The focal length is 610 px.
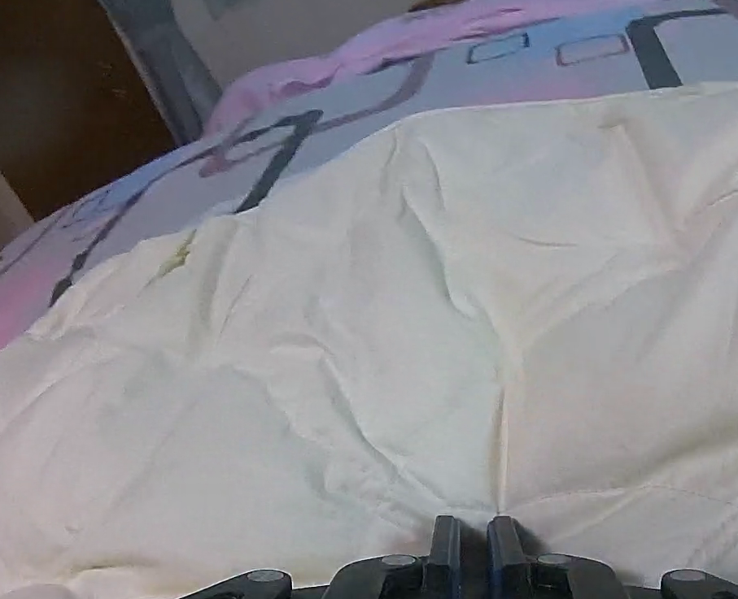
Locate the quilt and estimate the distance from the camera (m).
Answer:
(515, 282), 0.190 m

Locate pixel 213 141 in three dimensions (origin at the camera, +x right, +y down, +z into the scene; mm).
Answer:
(-196, -197, 722)

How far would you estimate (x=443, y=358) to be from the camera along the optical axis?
0.179 meters

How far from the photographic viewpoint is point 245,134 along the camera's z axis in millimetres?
681

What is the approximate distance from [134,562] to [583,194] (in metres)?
0.192

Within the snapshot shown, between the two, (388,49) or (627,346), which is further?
(388,49)

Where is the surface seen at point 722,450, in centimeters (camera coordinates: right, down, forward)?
(8.4, 3.5, 12.5)

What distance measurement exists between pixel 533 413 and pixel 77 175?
2.469 m

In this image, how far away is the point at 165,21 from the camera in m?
1.803

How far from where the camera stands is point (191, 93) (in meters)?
1.894

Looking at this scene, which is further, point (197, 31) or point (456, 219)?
point (197, 31)

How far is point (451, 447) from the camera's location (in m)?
0.157

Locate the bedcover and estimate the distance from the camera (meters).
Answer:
(393, 71), 0.649 meters

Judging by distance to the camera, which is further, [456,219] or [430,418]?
[456,219]

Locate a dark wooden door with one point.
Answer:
[10,22]

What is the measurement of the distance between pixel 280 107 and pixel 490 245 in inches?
22.81

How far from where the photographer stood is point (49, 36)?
1872 mm

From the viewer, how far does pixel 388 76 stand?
641mm

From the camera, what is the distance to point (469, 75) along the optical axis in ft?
1.747

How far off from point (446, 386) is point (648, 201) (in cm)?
9.6
